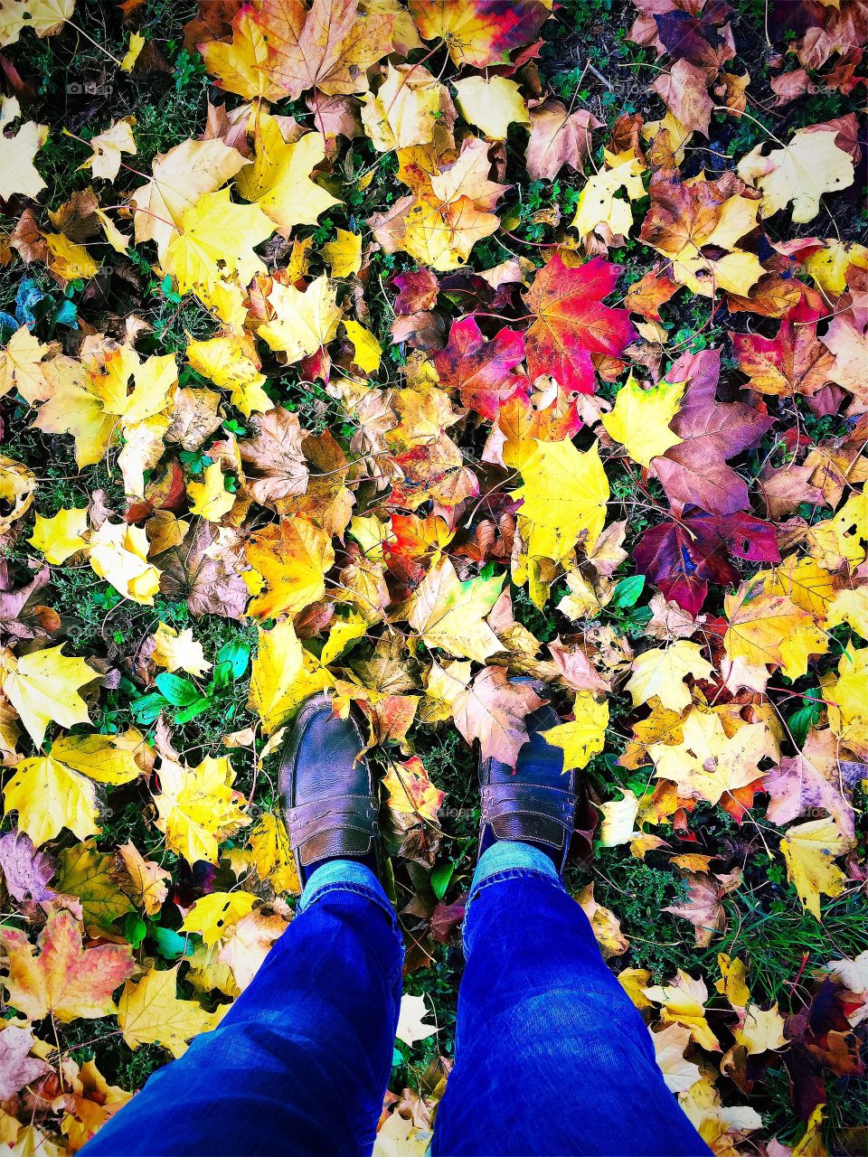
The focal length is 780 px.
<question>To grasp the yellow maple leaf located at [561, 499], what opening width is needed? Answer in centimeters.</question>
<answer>My estimate is 11.8cm.</answer>
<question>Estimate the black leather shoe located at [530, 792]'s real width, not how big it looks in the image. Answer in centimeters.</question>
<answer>10.9cm or so.</answer>
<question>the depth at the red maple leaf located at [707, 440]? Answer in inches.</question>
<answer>About 30.5in.</answer>
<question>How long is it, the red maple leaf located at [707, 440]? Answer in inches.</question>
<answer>Best guess, 6.4in.</answer>
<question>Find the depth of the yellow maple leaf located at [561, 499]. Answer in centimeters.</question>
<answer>Roughly 78.5cm from the viewpoint.</answer>
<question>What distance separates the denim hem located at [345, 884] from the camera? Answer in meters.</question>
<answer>I'd estimate 0.806m.</answer>
